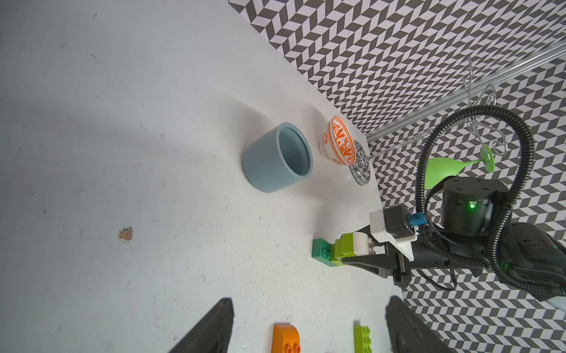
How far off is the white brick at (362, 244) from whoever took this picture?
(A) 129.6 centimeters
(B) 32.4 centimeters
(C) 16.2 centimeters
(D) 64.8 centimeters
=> (B)
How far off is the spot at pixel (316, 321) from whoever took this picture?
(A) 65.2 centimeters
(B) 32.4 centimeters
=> (B)
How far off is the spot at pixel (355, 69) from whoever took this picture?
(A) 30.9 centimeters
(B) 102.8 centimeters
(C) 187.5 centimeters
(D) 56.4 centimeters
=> (D)
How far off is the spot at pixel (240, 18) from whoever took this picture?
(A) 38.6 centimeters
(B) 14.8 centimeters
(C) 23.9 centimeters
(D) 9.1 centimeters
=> (A)
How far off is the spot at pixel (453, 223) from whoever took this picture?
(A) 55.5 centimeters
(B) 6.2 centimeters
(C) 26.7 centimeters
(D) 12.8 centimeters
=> (C)
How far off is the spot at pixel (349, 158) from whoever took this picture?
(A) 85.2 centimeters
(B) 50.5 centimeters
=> (B)
